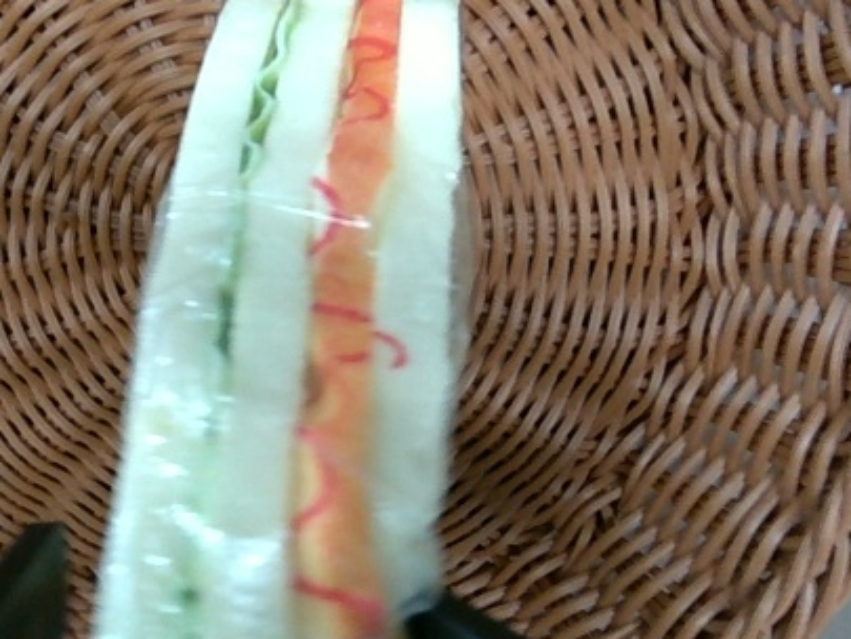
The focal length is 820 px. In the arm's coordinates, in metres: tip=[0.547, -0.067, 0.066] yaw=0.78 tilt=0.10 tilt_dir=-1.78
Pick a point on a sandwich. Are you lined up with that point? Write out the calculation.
Sandwich: pixel (295, 387)
Where the gripper would land: (249, 553)
Offset right in the image ≈ 0.012 m
Offset up in the image ≈ 0.046 m
Image right, in the arm's axes = (cos(yaw), sin(yaw)) = (cos(0.78), sin(0.78)) = (0.711, 0.703)
Image up, in the arm's axes = (-sin(yaw), cos(yaw)) = (-0.703, 0.711)
Move = offset right · image right + offset up · image up = 0.012 · (0.711, 0.703) + 0.046 · (-0.703, 0.711) = (-0.024, 0.041) m
New position = tip + move = (0.547, -0.067) + (-0.024, 0.041) = (0.523, -0.026) m
Distance to move = √((-0.024)² + 0.041²) = 0.048 m
Lined up (within 0.02 m)? 0.048 ≥ 0.02, so no
